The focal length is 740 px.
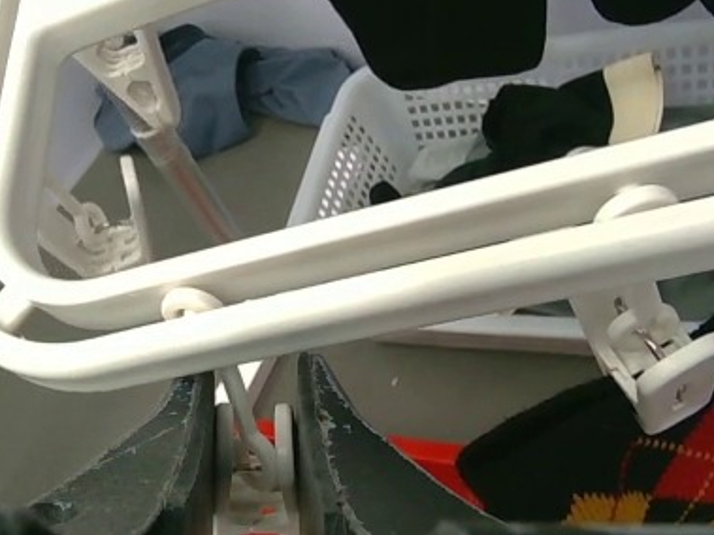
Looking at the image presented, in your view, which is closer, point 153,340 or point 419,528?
point 419,528

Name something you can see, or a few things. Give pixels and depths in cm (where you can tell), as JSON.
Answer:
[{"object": "small white clip", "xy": [253, 475], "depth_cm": 12.9}, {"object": "hanger", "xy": [434, 283]}]

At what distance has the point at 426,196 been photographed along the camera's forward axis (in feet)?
0.378

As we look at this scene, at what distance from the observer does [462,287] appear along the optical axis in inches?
4.25

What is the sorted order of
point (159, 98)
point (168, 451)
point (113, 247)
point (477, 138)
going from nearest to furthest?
point (168, 451) < point (113, 247) < point (159, 98) < point (477, 138)

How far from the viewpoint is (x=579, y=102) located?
59.6 cm

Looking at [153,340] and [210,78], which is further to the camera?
[210,78]

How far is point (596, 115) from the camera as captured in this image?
592mm

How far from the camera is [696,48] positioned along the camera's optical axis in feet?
1.868

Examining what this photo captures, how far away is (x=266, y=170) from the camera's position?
78.9cm

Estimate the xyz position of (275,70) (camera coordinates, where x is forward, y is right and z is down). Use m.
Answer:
(0.831, -0.093, -0.222)

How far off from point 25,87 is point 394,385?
0.463 m

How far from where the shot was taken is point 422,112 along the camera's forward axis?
2.235ft

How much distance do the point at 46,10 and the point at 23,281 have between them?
2.95 inches

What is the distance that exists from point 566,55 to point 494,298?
0.547 meters

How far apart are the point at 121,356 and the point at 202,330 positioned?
14 millimetres

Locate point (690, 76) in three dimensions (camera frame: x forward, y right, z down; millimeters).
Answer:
(581, 250, -144)

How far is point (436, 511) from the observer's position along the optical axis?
0.076 meters
